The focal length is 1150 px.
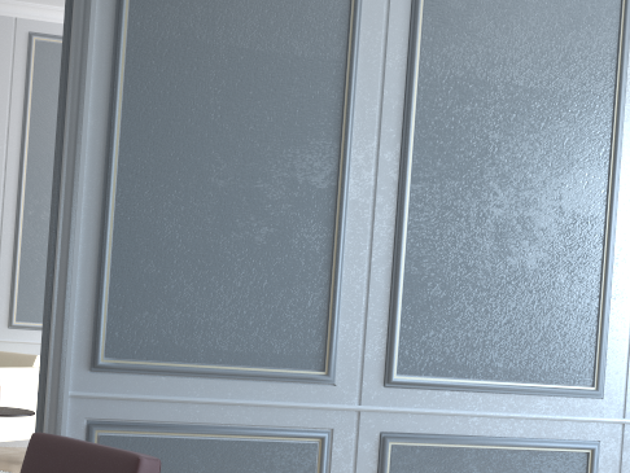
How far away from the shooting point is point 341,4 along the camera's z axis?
3.95 metres

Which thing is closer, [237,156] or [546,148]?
[237,156]

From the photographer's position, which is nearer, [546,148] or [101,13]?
[101,13]

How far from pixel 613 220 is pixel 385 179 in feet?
2.90

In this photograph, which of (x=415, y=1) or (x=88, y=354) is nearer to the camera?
(x=88, y=354)

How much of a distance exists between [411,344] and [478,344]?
0.84 feet

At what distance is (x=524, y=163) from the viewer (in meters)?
4.12

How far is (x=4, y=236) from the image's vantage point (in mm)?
7111

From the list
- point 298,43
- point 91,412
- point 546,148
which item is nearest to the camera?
point 91,412

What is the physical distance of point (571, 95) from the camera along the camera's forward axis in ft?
13.7

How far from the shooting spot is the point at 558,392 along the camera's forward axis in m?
4.11

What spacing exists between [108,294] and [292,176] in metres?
0.73

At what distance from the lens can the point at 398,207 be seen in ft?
13.0

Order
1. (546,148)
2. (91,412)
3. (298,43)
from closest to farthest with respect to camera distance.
1. (91,412)
2. (298,43)
3. (546,148)

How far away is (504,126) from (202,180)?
1105mm

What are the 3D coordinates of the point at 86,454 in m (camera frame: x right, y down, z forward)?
(-0.54, 0.52, 2.69)

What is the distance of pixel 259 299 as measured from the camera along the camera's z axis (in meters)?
3.82

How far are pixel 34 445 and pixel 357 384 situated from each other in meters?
1.37

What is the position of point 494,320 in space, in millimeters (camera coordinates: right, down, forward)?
(634, 299, 4061)

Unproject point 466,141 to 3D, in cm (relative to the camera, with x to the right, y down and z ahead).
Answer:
(53, -33, 406)

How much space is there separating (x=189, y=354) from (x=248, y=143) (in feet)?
2.38

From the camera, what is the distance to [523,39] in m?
4.14

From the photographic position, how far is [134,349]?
3692 millimetres
